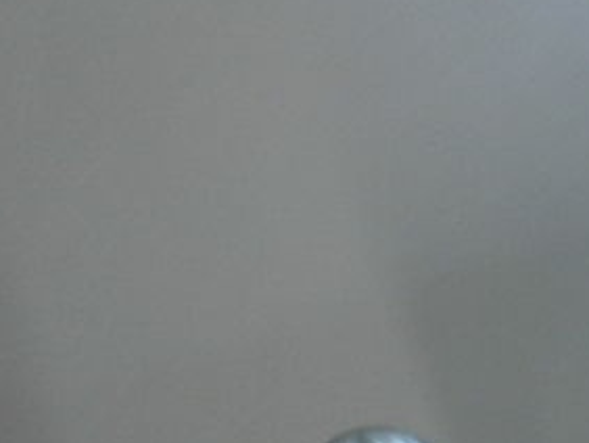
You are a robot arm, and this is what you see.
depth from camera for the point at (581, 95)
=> 11.7 inches
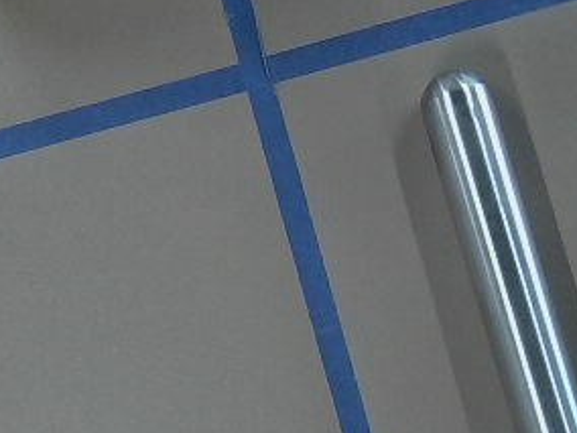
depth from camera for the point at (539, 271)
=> 12.4 inches
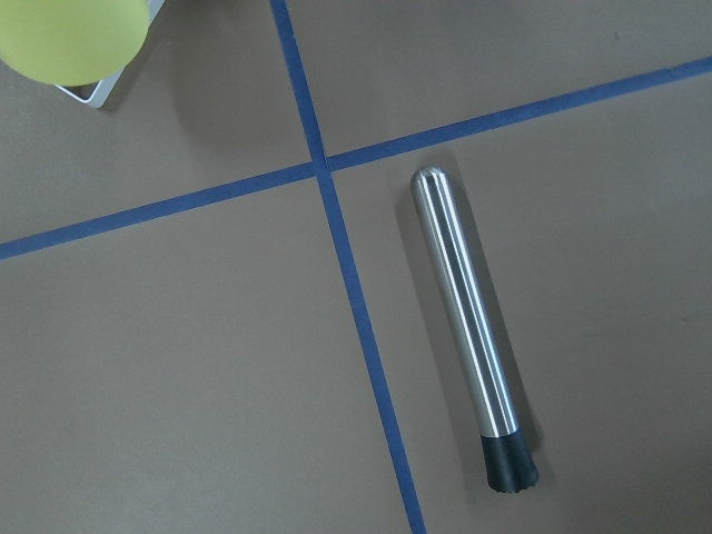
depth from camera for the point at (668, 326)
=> 13.5 inches
